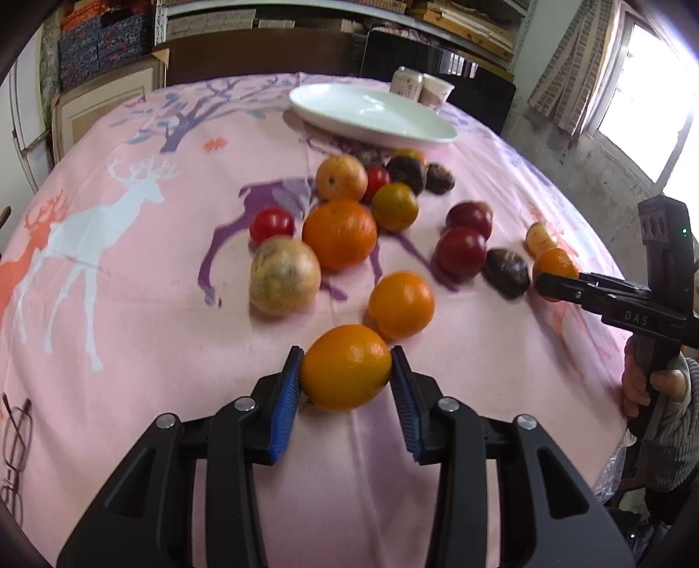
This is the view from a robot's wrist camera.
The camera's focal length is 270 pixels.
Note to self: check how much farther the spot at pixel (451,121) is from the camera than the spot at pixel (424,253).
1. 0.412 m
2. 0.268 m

2.

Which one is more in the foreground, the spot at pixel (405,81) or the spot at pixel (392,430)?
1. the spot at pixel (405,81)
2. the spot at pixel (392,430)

2.

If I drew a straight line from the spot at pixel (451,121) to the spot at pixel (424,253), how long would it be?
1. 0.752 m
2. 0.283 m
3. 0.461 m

3.

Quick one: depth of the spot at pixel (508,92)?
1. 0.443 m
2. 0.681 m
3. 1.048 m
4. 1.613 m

3.

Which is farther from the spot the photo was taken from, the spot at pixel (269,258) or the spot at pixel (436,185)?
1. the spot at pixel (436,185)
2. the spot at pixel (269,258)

1.

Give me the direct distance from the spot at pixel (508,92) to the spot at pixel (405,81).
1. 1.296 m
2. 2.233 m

1.

